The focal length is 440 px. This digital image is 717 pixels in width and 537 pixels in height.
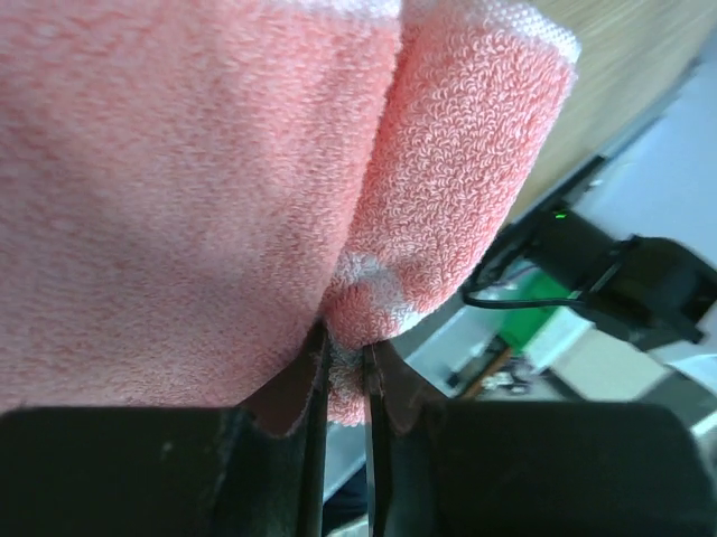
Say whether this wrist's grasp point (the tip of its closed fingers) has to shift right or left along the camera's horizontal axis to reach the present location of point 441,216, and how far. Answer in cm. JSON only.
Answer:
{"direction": "right", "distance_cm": 2.4}

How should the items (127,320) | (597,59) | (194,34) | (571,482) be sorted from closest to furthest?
(571,482) < (194,34) < (127,320) < (597,59)

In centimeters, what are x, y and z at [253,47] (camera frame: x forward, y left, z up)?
(6.8, 1.6, 3.5)

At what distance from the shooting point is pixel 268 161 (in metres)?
0.082

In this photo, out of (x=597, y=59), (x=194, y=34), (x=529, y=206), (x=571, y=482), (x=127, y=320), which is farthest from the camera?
(x=529, y=206)

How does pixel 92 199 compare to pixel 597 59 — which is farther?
pixel 597 59

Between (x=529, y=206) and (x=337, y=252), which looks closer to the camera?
(x=337, y=252)

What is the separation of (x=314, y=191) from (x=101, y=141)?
0.040 m

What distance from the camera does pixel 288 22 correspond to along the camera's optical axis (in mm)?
68

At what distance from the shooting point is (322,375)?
10.3cm

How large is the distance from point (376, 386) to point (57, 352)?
0.212 feet

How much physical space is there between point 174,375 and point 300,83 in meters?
0.076

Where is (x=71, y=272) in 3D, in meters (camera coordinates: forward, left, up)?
(0.078, 0.051, 0.000)

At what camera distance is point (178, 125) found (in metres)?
0.070

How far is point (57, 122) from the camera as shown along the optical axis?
0.062 m

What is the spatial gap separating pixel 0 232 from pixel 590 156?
1.592ft

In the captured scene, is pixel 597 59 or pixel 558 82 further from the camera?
pixel 597 59

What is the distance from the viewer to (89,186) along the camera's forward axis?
6.9 centimetres

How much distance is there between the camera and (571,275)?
383mm

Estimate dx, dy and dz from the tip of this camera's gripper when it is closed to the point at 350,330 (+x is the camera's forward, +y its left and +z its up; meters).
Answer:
(-0.027, -0.001, 0.002)

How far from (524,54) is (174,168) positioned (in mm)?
71

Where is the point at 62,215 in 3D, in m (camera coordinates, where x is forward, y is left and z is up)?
(0.070, 0.048, 0.009)

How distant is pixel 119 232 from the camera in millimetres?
77

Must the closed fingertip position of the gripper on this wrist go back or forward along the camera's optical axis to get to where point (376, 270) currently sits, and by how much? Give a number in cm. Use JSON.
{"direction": "back", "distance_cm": 3.2}

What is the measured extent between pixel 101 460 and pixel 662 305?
0.396 meters

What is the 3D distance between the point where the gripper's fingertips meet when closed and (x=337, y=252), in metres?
0.046

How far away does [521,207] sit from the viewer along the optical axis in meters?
0.371
